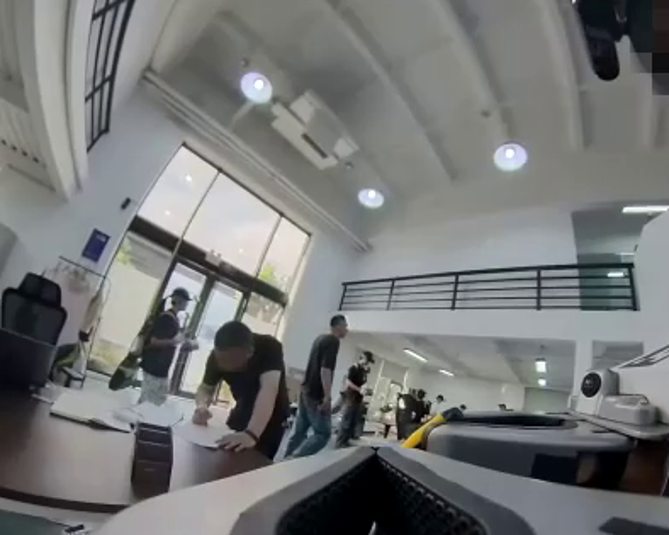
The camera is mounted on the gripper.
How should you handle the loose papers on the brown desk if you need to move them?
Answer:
Grip them gently, without creasing them.
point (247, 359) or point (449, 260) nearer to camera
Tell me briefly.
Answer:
Of point (247, 359) and point (449, 260), the camera is closer to point (247, 359).
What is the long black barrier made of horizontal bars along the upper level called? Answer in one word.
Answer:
Railing
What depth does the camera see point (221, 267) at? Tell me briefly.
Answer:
From the viewpoint of this photo, point (221, 267) is 4.94 m away.
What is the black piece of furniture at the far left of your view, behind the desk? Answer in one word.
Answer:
Chair
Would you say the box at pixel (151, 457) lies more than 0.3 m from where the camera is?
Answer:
yes
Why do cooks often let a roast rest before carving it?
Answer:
Resting helps the meat keep more of its juices when it is cut.
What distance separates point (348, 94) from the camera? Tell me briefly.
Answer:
Point (348, 94) is at a depth of 4.62 m.
